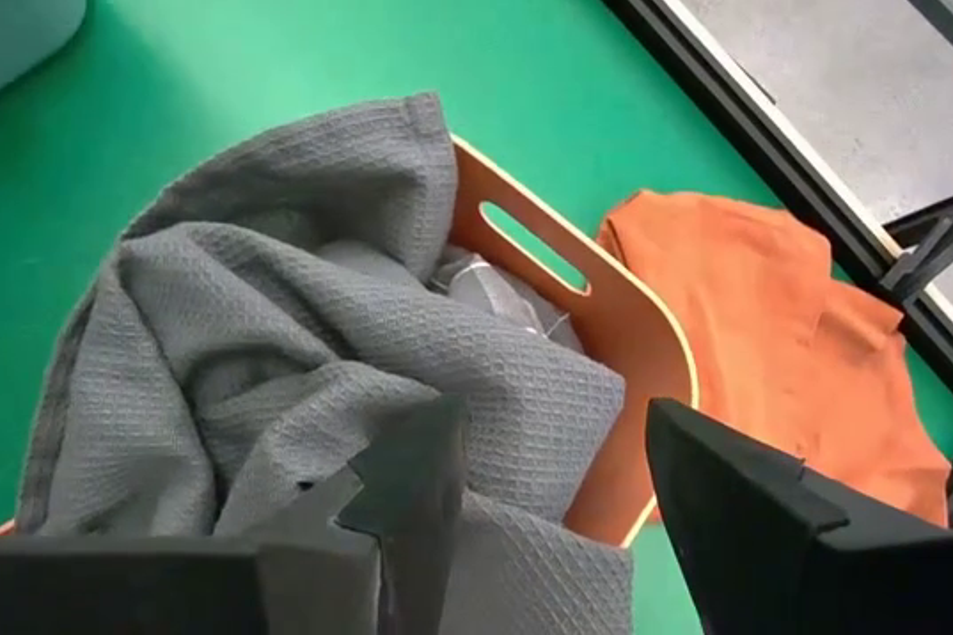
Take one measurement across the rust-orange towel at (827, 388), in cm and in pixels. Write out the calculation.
True size: about 25.6 cm
Opposite edges: (635, 196), (946, 507)
Size in pixels = sqrt((946 - 635)^2 + (507 - 196)^2) = 440 px
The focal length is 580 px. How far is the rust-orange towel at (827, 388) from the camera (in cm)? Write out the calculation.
Depth = focal length * true size / size in pixels = 580 * 25.6 / 440 = 33.7 cm
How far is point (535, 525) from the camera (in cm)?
16.0
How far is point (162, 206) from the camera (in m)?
0.199
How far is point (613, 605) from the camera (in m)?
0.161
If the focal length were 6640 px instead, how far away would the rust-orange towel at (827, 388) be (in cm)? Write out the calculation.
Depth = focal length * true size / size in pixels = 6640 * 25.6 / 440 = 386.3 cm
